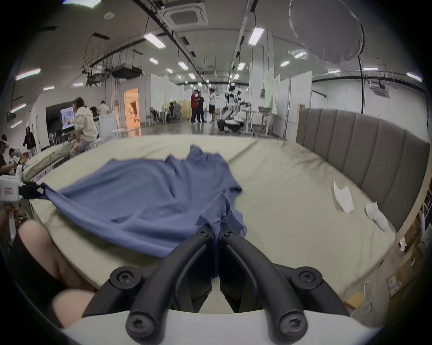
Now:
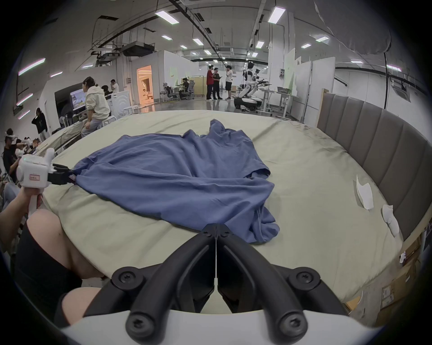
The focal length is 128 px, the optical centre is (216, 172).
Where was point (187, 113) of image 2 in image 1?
[170, 138]
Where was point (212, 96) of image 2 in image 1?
[197, 119]
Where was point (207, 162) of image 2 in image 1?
[185, 184]
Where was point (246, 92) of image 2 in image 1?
[229, 114]
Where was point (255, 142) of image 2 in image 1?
[231, 163]
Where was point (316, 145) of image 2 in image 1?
[293, 160]
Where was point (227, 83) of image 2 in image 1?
[211, 106]
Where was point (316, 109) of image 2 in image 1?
[295, 125]
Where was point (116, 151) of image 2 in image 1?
[103, 174]
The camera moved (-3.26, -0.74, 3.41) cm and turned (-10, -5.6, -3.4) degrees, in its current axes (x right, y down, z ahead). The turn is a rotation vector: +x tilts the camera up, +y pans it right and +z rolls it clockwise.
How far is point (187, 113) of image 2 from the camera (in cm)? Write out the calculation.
Same point in image 1: (170, 138)
Lens distortion: too large to triangulate
Estimated depth ≈ 88.8 cm
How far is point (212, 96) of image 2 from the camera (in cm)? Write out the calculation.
Same point in image 1: (197, 119)
Lens distortion: too large to triangulate
Estimated depth ≈ 559.6 cm
